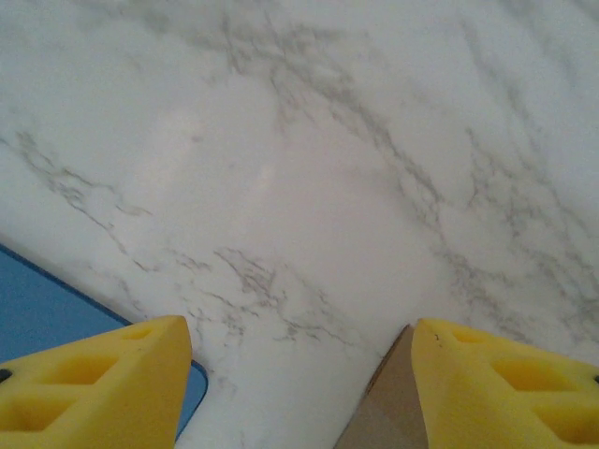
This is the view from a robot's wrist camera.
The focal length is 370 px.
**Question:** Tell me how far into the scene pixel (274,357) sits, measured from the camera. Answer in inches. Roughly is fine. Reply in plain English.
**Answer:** Pixel (274,357) has a depth from the camera of 8 in.

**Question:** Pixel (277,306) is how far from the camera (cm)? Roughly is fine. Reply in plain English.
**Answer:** The depth of pixel (277,306) is 21 cm.

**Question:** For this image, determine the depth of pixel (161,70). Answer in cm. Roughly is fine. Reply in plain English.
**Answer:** In camera coordinates, pixel (161,70) has a depth of 21 cm.

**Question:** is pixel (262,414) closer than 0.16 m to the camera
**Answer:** No.

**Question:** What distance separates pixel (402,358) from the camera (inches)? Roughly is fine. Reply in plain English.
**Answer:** The distance between the lens and pixel (402,358) is 9 in.

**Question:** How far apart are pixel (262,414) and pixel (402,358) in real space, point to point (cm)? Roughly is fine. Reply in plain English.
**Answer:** In the real scene, pixel (262,414) and pixel (402,358) are separated by 9 cm, point to point.

